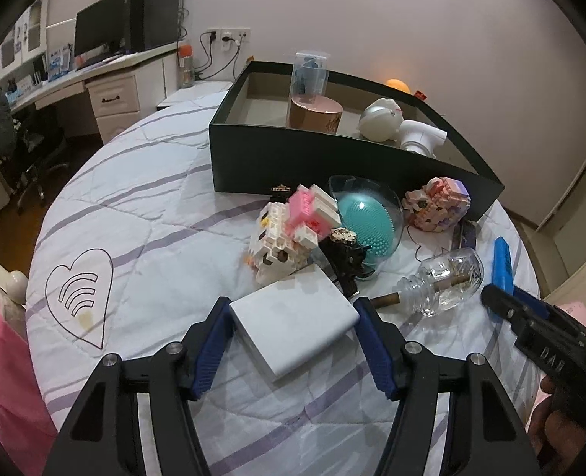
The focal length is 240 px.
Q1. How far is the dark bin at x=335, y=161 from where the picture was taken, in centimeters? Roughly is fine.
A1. 15 centimeters.

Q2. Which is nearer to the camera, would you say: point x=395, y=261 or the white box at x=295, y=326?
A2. I'd say the white box at x=295, y=326.

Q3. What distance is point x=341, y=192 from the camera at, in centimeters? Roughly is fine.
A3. Estimated at 15 centimeters.

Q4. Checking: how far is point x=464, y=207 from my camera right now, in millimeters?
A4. 152 millimeters or so.

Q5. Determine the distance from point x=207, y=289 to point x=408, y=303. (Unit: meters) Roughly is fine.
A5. Roughly 0.11 meters in a straight line.

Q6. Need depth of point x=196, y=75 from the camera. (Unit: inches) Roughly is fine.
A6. About 41 inches from the camera.

